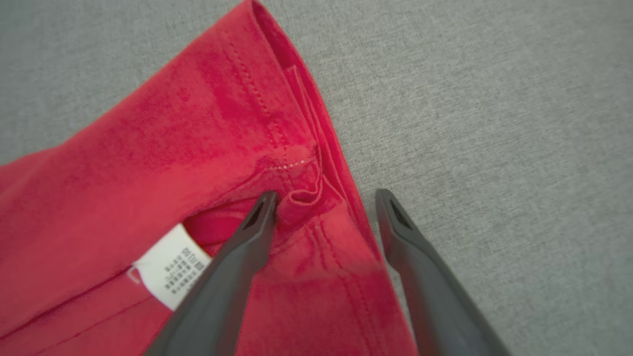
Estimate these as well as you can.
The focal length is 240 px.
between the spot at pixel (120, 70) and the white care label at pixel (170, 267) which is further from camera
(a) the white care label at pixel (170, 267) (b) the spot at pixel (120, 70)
b

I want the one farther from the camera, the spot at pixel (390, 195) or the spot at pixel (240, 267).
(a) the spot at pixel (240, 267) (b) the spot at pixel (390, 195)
b

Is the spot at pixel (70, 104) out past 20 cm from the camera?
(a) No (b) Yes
a

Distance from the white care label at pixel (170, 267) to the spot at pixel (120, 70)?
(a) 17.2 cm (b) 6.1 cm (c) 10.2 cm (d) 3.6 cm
c

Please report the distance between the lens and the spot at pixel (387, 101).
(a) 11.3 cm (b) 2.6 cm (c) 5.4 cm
a

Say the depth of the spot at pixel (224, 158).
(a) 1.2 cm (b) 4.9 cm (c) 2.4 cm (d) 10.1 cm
d

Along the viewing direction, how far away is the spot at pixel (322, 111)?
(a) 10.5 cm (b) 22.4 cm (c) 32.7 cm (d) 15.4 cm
a

